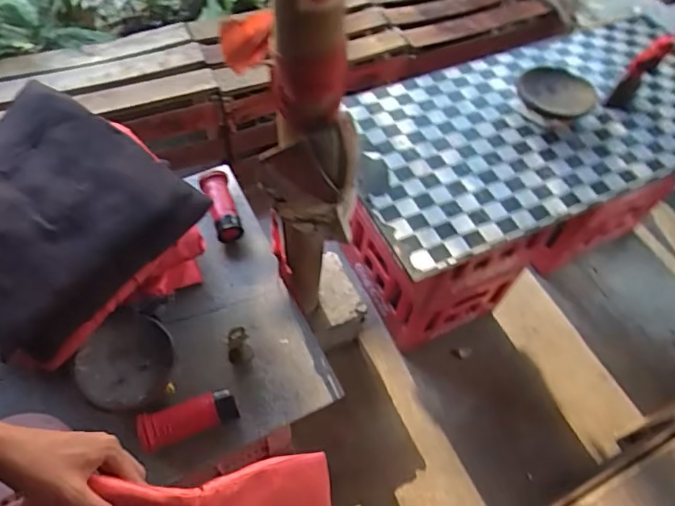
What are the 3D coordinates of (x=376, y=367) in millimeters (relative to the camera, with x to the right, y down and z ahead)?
(101, 300, 1328)

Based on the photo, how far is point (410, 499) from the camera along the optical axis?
1.183m

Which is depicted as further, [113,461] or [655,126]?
[655,126]

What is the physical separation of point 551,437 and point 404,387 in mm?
377

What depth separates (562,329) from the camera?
1.461 metres

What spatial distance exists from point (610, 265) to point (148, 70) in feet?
4.956

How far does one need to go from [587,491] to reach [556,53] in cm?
100.9

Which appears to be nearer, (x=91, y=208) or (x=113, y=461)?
(x=113, y=461)

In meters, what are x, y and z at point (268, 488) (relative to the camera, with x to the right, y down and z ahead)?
(-0.071, 0.241, 0.517)

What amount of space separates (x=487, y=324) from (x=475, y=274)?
1.208 ft

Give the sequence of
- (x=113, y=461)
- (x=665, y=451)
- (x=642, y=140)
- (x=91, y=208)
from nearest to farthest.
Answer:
(x=113, y=461), (x=91, y=208), (x=665, y=451), (x=642, y=140)

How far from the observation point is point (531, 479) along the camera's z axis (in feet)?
4.045

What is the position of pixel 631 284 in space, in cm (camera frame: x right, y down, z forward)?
(89.9, 9.6, 156.9)

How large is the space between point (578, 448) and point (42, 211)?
127.7 cm

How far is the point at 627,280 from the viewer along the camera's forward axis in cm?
158.1

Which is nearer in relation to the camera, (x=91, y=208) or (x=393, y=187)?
(x=91, y=208)

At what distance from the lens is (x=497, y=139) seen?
43.21 inches

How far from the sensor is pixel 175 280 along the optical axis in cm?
95.4

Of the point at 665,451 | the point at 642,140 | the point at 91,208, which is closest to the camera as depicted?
the point at 91,208

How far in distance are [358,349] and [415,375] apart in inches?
6.62

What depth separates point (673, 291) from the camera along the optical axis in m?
1.584

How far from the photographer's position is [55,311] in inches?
25.81

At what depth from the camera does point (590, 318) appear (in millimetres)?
1534
